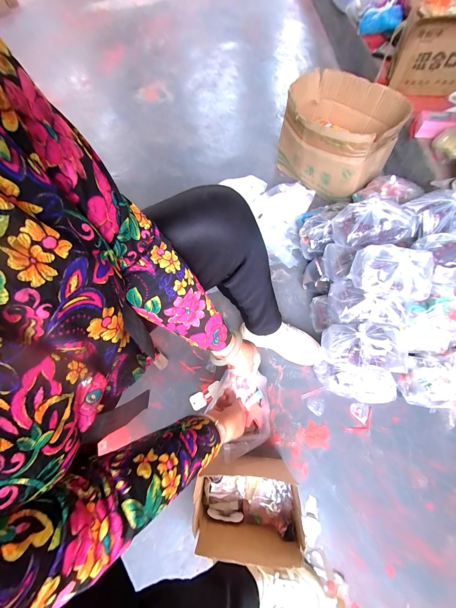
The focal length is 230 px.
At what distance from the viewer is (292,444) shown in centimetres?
60.1

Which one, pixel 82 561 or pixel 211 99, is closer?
pixel 82 561

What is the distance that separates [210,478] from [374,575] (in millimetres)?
417

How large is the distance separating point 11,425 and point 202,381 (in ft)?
1.82

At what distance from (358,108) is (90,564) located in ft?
4.19

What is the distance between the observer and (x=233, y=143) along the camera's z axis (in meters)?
1.16

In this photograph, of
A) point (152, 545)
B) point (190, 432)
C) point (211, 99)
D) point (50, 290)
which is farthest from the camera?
point (211, 99)

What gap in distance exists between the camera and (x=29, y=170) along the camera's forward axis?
0.495ft

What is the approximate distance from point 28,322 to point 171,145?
125.2 cm

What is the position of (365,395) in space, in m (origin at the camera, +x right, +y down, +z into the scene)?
(0.347, 0.229, 0.585)

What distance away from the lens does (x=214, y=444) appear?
0.36 metres

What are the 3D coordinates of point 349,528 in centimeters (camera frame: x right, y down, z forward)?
(28.1, 51.9, 53.7)

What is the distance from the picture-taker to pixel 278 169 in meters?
1.01

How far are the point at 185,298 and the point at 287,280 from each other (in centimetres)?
53.5

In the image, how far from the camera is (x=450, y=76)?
797mm

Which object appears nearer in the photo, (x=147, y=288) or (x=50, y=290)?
(x=50, y=290)

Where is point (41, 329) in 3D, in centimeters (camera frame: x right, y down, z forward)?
(-13.7, 1.9, 17.0)

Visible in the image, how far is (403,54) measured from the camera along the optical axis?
750mm

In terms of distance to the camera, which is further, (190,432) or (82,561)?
(190,432)

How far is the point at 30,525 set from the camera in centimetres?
16.4

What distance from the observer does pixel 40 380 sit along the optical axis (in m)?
0.17

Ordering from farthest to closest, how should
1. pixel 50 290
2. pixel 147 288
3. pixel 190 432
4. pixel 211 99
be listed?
pixel 211 99 > pixel 190 432 > pixel 147 288 > pixel 50 290

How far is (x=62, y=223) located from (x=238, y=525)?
2.003 feet
